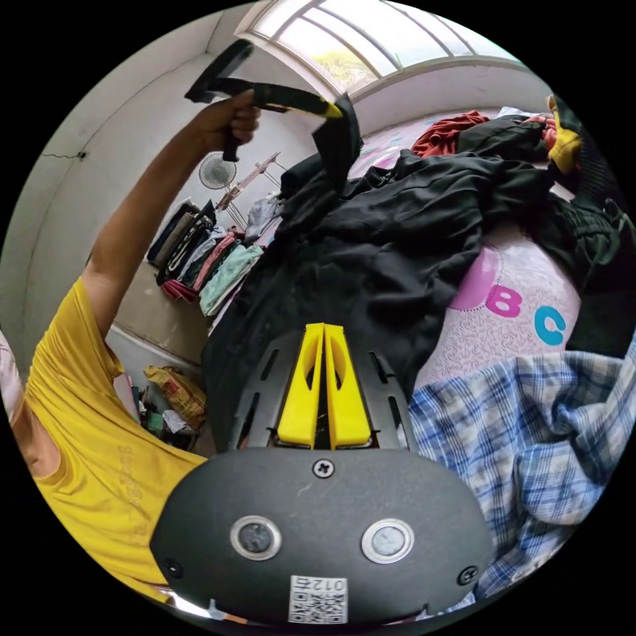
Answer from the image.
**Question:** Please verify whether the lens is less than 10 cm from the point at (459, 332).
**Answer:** No.

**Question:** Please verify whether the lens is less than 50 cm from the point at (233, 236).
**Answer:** No.

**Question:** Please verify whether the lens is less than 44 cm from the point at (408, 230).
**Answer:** Yes.

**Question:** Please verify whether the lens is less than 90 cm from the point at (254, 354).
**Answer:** Yes.

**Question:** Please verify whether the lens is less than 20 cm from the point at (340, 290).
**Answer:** No.

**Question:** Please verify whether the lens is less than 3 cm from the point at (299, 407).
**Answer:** No.

